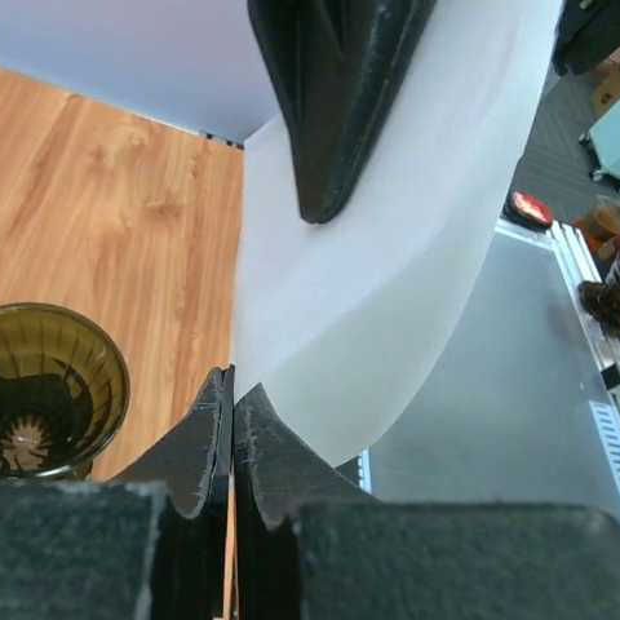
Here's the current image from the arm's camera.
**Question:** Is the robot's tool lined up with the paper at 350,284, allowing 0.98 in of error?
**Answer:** No.

